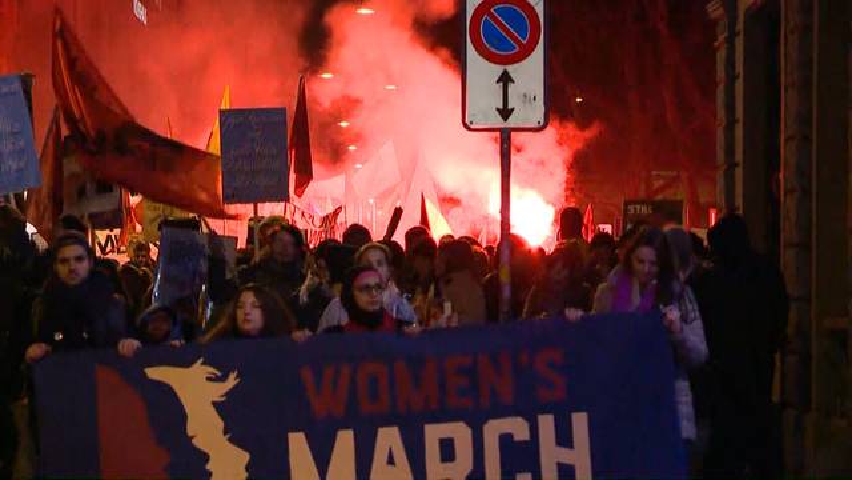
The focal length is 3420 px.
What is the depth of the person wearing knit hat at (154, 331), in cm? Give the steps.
Endpoints: (117, 347), (181, 333)
Real span ≈ 36.1 cm
Span in the image = sqrt((181 - 117)^2 + (347 - 333)^2) = 66 px
Distance = focal length * real span / span in the image = 3420 * 36.1 / 66 = 1870.6 cm
